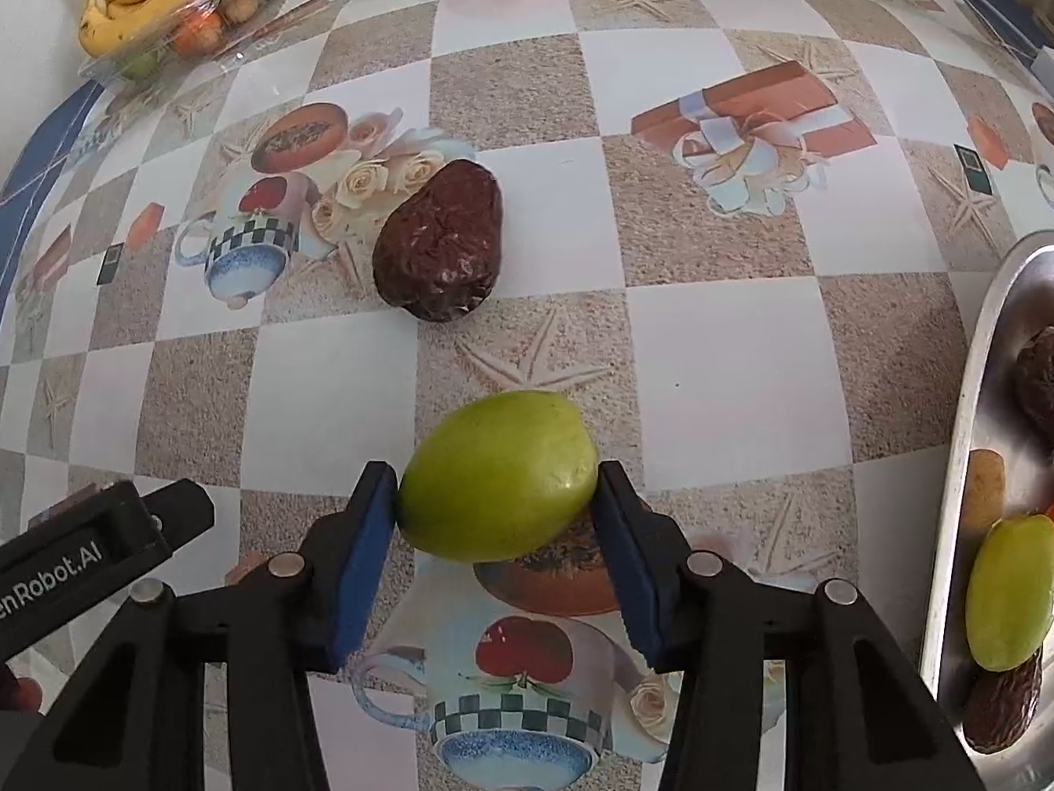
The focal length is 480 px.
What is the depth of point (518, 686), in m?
0.11
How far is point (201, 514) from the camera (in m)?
0.12
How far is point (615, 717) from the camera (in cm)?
9.9
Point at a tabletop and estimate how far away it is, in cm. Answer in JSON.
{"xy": [719, 359], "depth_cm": 12.6}
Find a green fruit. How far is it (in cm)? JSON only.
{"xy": [499, 476], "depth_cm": 9.9}
